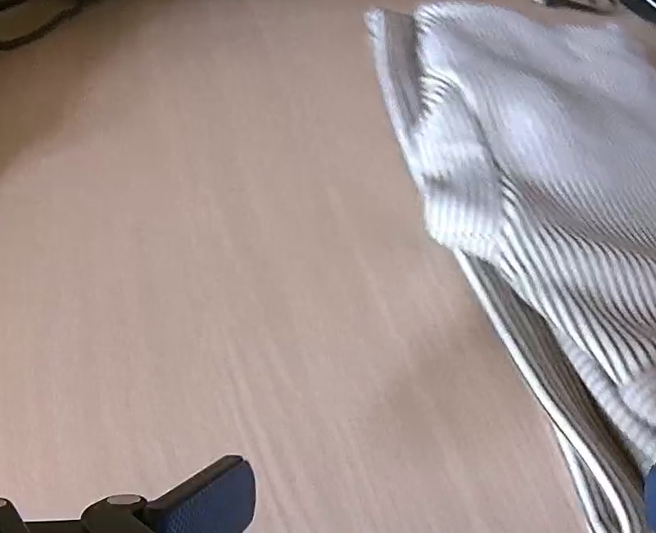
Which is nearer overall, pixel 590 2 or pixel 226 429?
pixel 226 429

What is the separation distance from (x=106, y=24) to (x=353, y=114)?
18.8 cm

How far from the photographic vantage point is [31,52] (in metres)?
0.343

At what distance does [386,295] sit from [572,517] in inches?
4.36

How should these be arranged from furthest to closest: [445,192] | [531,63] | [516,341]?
[531,63], [445,192], [516,341]

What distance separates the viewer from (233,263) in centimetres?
24.8

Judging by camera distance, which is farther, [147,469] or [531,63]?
[531,63]

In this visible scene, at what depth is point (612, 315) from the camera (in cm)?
20.0

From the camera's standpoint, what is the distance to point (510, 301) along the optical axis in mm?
231

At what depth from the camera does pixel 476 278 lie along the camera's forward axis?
0.239 metres

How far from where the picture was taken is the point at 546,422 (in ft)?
0.692

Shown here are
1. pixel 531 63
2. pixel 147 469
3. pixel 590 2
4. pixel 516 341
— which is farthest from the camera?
pixel 590 2

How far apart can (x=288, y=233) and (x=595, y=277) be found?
12.6cm

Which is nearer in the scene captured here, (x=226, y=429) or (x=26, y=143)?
(x=226, y=429)

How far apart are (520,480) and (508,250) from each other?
0.087 m

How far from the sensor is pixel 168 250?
0.820ft

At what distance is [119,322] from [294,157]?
0.388ft

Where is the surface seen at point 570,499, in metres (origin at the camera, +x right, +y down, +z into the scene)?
(0.082, 0.081, 0.191)

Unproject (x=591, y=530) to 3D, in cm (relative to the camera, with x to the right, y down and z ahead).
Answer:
(8.8, 9.0, 18.3)

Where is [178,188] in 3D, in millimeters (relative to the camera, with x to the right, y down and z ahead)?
(-69, -36, 274)

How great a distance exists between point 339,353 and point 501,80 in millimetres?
156

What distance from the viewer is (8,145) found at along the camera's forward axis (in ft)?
0.937

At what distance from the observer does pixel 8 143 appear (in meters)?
0.287
